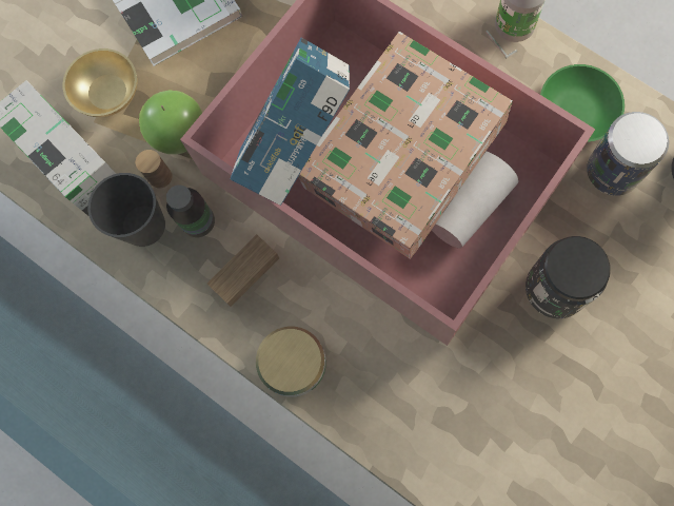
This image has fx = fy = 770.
**How far back from the lens is the cylinder seen at [154, 169] in centimetres? Return JSON.**
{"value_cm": 99.8}

**How far back from the lens is the bottle seen at [190, 211] in centimetres? Return JSON.**
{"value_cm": 95.4}

**Depth reading at the jar seen at [568, 277] in centimetres? Return JSON.**
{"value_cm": 86.9}

**checking depth order, pixel [123, 501] or the can seen at [628, 153] nearer the camera? Return JSON.**
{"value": "pixel [123, 501]"}

**Along the viewing direction, how far away is pixel [490, 244] in centimetres? Return JSON.**
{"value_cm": 100.2}

**Which one is deeper in the image, pixel [331, 7] or pixel [396, 176]? Return JSON.**
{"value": "pixel [331, 7]"}

**Less than 200 cm between the lens and pixel [501, 138]? Return JSON.**
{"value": true}

**Could you estimate how far pixel [448, 491] is from the camera in centimetres? Return JSON.**
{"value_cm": 93.0}

